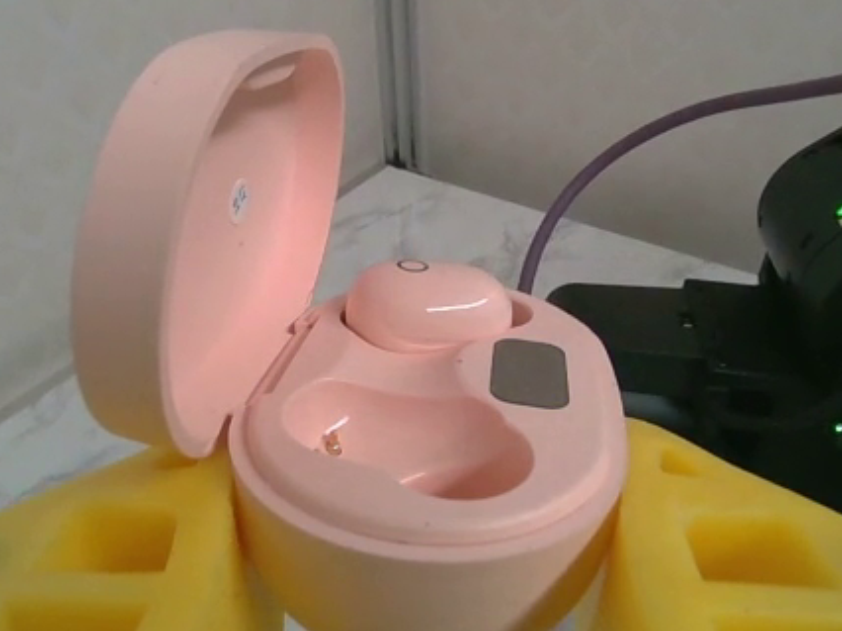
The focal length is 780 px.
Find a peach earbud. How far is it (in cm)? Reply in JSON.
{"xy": [410, 305], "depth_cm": 9.6}
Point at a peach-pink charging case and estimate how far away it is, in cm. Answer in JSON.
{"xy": [427, 517], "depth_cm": 6.2}
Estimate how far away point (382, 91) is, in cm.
91.5
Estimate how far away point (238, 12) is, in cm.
68.8
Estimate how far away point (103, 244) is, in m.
0.063
